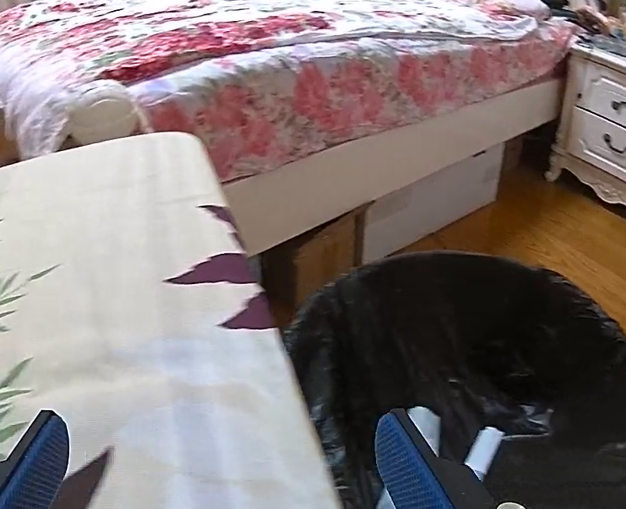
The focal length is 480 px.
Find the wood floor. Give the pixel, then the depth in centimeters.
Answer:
(495, 228), 145.5 centimeters

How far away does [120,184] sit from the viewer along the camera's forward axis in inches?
13.27

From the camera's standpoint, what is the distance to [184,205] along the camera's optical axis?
31.4cm

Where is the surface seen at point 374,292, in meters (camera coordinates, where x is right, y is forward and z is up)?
(0.047, 0.362, -0.028)

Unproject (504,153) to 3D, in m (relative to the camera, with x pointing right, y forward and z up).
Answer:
(0.703, 1.622, 0.367)

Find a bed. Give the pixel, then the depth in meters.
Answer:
(276, 54), 0.764 meters

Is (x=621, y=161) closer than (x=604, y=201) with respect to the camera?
Yes

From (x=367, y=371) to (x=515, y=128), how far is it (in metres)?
1.348

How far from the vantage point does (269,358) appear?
0.696 feet

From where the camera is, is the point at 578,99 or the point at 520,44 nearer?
the point at 520,44

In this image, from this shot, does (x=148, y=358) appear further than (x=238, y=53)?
No

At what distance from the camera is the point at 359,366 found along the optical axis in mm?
354

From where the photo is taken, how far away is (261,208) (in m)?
0.874

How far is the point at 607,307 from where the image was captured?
117.0 cm

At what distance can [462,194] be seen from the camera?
142.7 centimetres

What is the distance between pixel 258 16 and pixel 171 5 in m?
0.600

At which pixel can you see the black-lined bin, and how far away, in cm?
(480, 399), 38.6 cm

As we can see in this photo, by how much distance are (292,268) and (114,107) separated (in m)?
0.582

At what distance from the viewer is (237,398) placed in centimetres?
19.1

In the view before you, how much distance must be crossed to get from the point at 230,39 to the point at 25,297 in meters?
0.655
